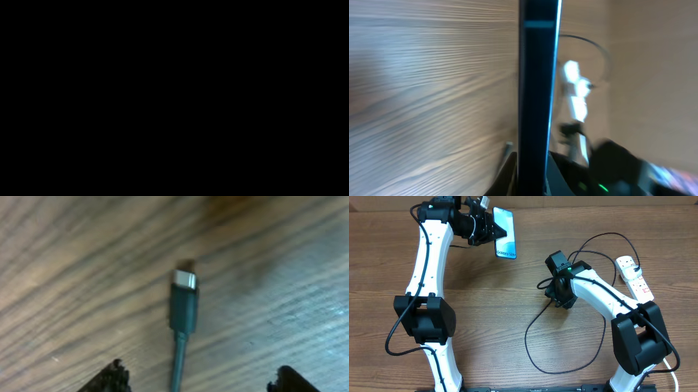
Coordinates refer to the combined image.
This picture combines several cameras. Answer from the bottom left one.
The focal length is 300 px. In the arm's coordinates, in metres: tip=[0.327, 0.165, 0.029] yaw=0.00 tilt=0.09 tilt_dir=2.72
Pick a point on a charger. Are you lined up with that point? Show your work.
Charger: pixel (183, 306)
Going straight down, the gripper lands at: (214, 317)
Error right in the image: about -0.013 m
Error up in the image: about 0.007 m
Image right, in the arm's axes = (cos(yaw), sin(yaw)) = (cos(0.00), sin(0.00)) = (1.000, 0.000)
Image up, in the arm's axes = (-sin(yaw), cos(yaw)) = (0.000, 1.000)
Move = error right * image right + error up * image up = -0.013 * (1.000, 0.000) + 0.007 * (0.000, 1.000) = (-0.013, 0.007) m
Goal = tip + move = (0.327, 0.165) + (-0.013, 0.007) = (0.314, 0.172) m
Length of the move = sqrt((-0.013)^2 + 0.007^2) = 0.015 m
Lined up (within 0.02 m)? 0.015 < 0.02, so yes
